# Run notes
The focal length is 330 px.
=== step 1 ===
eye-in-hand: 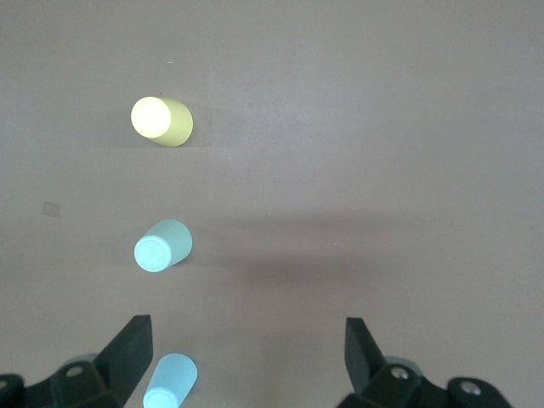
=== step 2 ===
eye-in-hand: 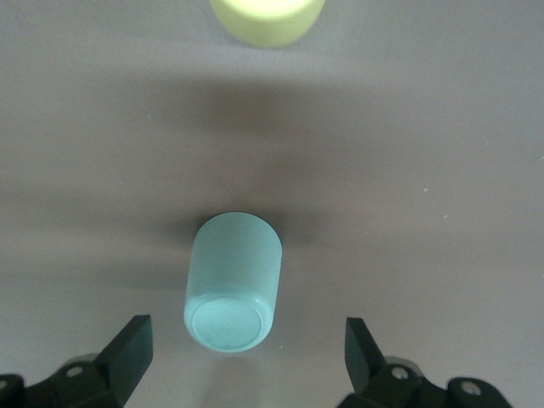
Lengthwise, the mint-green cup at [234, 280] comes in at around 10.2 cm.
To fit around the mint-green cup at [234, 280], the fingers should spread 6.2 cm.
